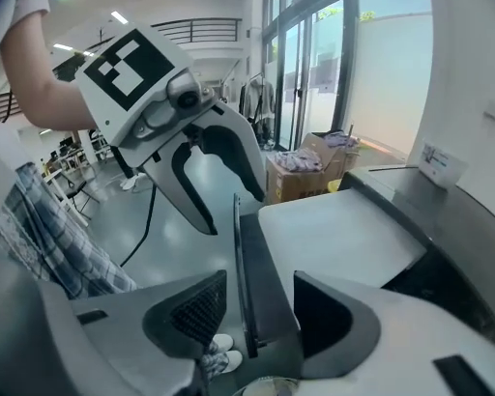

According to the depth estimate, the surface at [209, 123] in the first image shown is 0.13m from the camera.
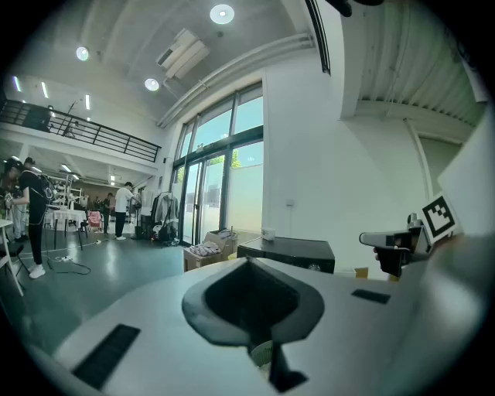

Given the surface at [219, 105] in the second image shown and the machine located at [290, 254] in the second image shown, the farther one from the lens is the surface at [219, 105] in the second image shown.
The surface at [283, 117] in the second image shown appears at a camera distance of 1.59m.
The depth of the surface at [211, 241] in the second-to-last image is 1.22m.
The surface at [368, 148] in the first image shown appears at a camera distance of 1.09m.
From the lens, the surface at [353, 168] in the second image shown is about 1.06m away.
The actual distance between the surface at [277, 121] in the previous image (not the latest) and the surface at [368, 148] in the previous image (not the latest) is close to 2.21m.
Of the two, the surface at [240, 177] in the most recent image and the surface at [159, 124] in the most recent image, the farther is the surface at [159, 124] in the most recent image.
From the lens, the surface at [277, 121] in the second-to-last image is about 2.90m away.
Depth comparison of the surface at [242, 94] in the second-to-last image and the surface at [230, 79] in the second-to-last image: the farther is the surface at [230, 79] in the second-to-last image.
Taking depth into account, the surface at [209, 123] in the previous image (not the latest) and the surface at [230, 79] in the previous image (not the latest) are 5.22m apart.
